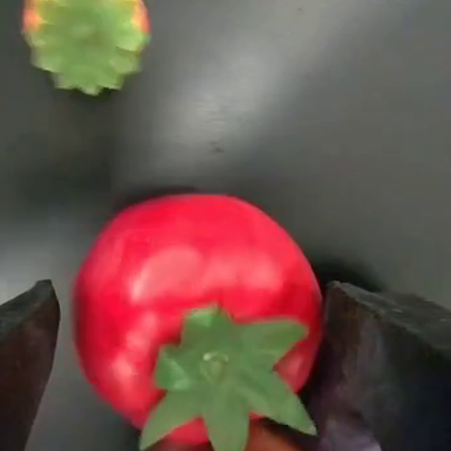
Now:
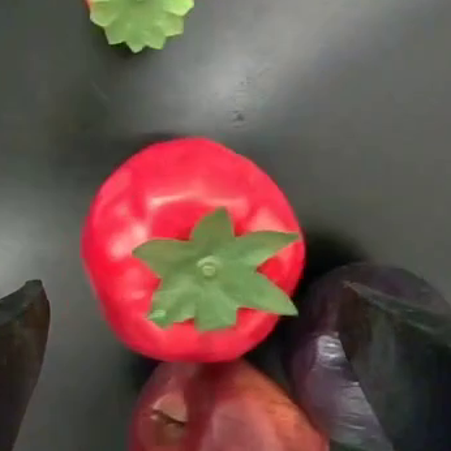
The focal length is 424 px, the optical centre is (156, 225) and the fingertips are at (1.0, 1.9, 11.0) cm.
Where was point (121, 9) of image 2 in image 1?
[68, 51]
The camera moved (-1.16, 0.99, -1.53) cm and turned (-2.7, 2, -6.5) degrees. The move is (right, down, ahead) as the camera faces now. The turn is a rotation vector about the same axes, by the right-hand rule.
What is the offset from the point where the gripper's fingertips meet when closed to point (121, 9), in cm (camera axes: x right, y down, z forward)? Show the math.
Same point in image 1: (68, 51)
Lens distortion: small
Corrected for the turn = (68, 51) rotated by (2.7, -2, 6.5) degrees = (72, 16)
Disparity in x = 72 - 121 = -49 px
Pixels from centre = 72 - 156 = -84 px
Depth = (focal length × move right - pixels from centre × move ahead) / disparity = (424 × (-1.16) - (-84) × (-1.53)) / (-49) = (-491.84 - 128.52) / (-49) = -620.36 / (-49) = 12.7 cm
Right of the camera = (x - centre x) × depth / focal length = (121 - 156) × 12.7 / 424 = -1.0 cm
Down from the camera = (y - centre y) × depth / focal length = (9 - 225) × 12.7 / 424 = -6.5 cm
Offset = (right, down, depth) - fingertips = (-1.0, -6.5, 12.7) - (1.0, 1.9, 11.0) = (-2.0, -8.4, 1.7) cm
Is that point where the fingertips would close? no
